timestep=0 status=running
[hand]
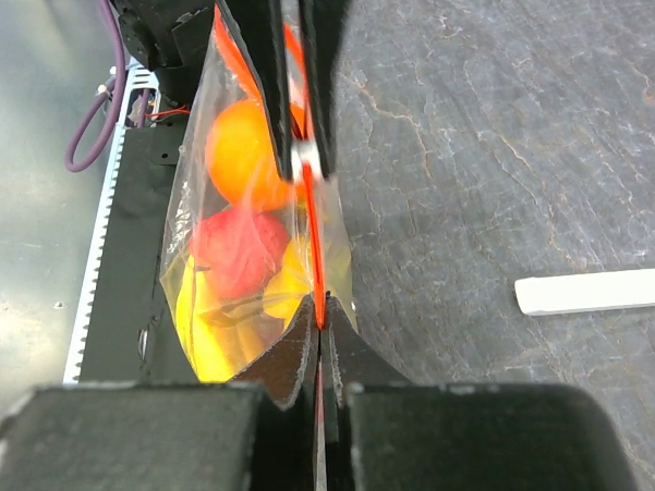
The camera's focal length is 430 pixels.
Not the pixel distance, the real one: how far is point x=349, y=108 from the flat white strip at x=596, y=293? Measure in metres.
Straight line: 0.300 m.

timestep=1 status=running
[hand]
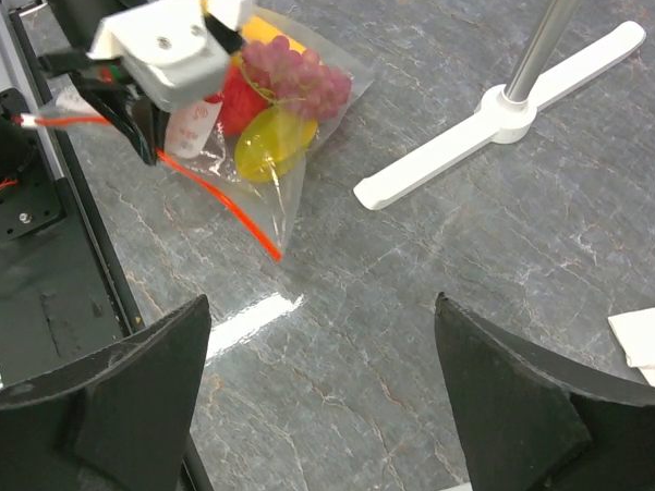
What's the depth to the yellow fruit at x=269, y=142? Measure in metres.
About 0.422 m from the camera.

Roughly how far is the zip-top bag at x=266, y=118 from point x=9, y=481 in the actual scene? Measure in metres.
Somewhere around 0.398 m.

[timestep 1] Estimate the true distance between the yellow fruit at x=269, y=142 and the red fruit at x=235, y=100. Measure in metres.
approx 0.051 m

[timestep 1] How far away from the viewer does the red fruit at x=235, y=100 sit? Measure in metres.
Maybe 0.416 m.

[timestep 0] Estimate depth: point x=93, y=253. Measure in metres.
Its depth is about 0.402 m.

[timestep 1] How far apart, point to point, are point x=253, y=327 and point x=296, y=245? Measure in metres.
Estimated: 0.089 m.

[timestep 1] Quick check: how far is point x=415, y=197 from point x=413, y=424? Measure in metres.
Roughly 0.215 m in a straight line.

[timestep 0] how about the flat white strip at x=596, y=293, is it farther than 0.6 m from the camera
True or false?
false

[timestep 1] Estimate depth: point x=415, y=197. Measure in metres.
That's 0.434 m.

